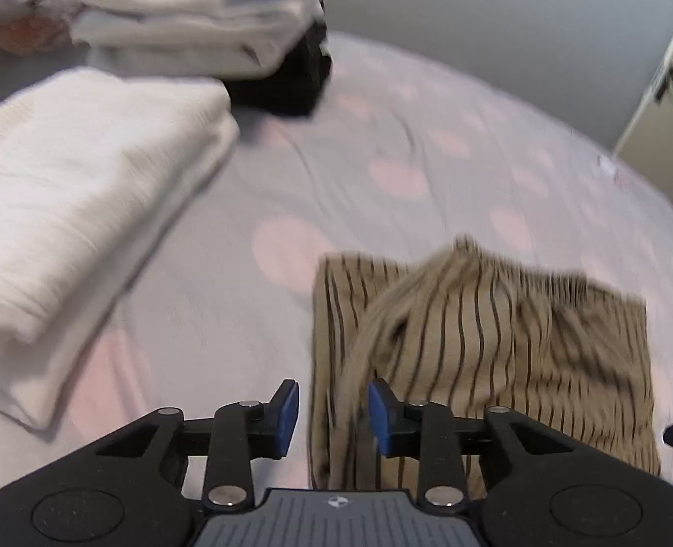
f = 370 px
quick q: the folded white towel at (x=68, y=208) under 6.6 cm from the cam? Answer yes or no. no
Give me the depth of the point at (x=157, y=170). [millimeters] about 214 mm
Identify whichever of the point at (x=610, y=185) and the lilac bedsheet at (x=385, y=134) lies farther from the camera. the point at (x=610, y=185)
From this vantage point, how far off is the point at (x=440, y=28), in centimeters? about 140.3 cm
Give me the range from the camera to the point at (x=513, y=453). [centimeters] about 6.6 cm
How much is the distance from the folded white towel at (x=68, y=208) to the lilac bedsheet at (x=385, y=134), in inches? about 15.3 in
